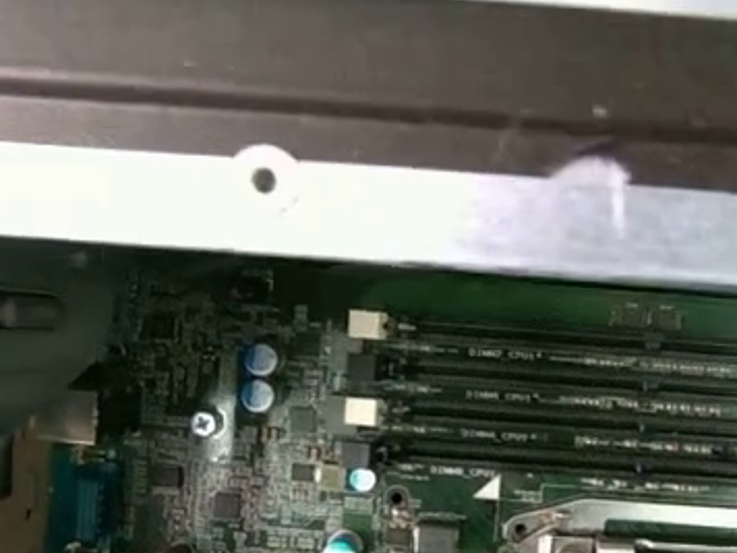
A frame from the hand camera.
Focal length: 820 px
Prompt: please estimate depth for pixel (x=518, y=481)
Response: 20.1 cm

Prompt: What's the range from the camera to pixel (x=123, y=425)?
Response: 20.5 cm

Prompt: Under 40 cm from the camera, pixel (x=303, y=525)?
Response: yes

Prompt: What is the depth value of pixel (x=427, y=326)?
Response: 20.4 cm

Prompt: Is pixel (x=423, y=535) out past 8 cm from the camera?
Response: yes

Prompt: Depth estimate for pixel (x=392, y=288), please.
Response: 20.8 cm

